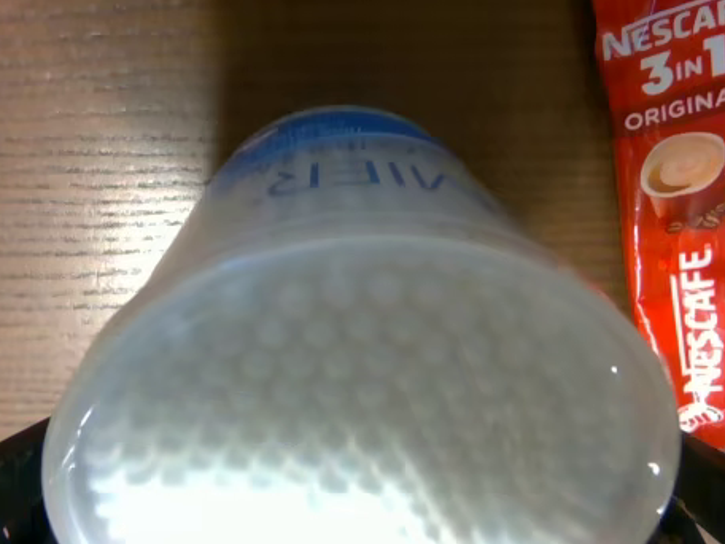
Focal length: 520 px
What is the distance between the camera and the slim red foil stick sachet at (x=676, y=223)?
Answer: 130mm
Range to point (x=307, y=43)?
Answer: 115mm
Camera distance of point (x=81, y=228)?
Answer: 130mm
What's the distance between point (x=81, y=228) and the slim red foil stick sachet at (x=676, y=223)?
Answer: 150mm
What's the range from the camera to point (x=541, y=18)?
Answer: 116mm
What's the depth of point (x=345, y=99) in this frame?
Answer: 121mm
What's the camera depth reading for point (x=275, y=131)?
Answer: 113mm
